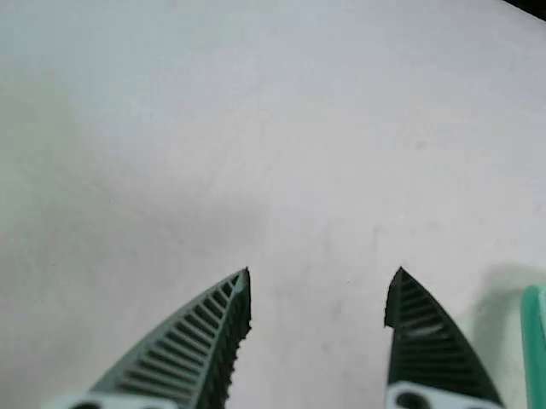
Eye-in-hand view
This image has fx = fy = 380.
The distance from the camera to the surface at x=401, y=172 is 0.228 meters.
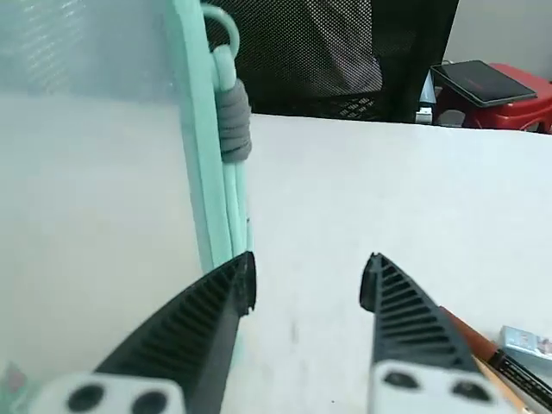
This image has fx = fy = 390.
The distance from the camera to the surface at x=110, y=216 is 0.365 meters.
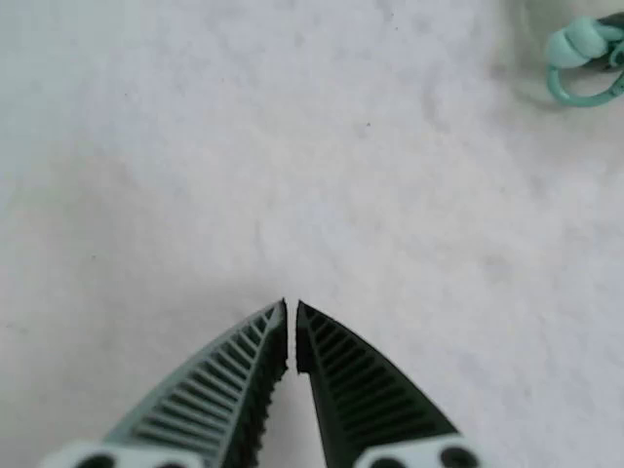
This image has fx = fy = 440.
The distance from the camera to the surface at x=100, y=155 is 0.189 meters.
